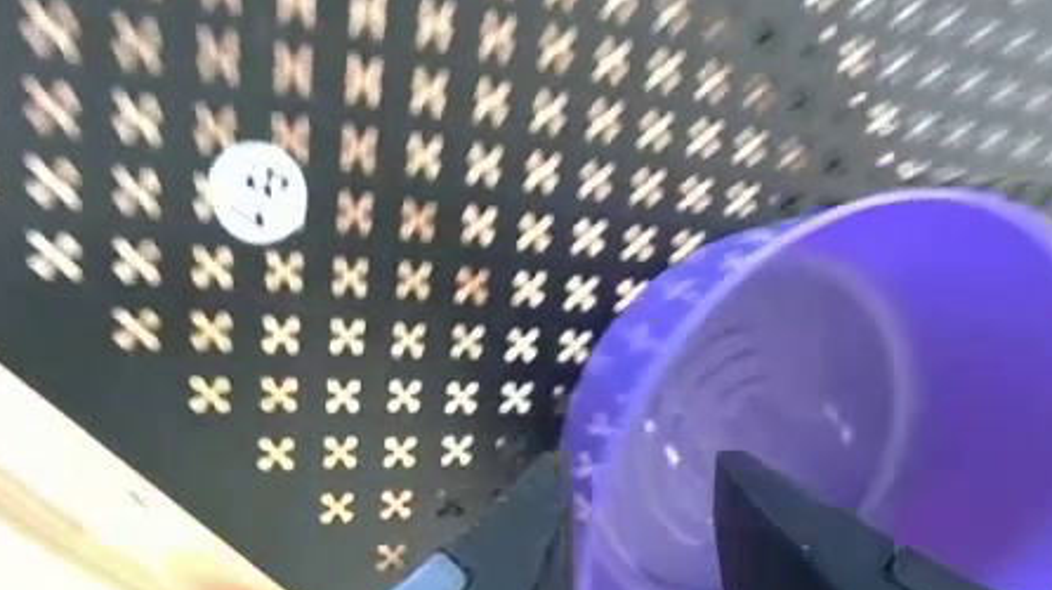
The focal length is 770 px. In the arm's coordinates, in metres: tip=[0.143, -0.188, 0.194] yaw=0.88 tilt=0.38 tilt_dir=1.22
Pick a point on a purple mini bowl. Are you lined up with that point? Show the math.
Purple mini bowl: at (852, 484)
Where the gripper would land: (545, 393)
Error right in the image ~ 0.081 m
Error up in the image ~ -0.033 m
Image right, in the arm's axes = (cos(yaw), sin(yaw)) = (cos(0.88), sin(0.88)) = (0.637, 0.771)
Image up, in the arm's axes = (-sin(yaw), cos(yaw)) = (-0.771, 0.637)
Move = error right * image right + error up * image up = 0.081 * (0.637, 0.771) + (-0.033) * (-0.771, 0.637) = (0.077, 0.041) m
Goal = tip + move = (0.143, -0.188) + (0.077, 0.041) = (0.220, -0.147) m
Distance to move = sqrt(0.077**2 + 0.041**2) = 0.087 m
Lined up (within 0.02 m)? 0.087 >= 0.02, so no
